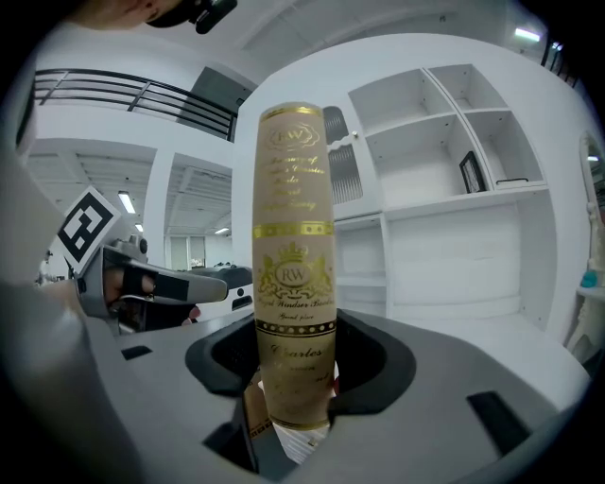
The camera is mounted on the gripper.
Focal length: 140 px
Along the viewing direction, how far away is the spot at (364, 247)? I need it in centimetres. Digits only.
Answer: 71.3
How much distance separates the camera from the book at (294, 255)? I need it in centimetres. Digits only.
Answer: 6.5
Which sits closer to the camera, the spot at (200, 147) or the spot at (343, 163), in this frame?
Answer: spot at (343, 163)
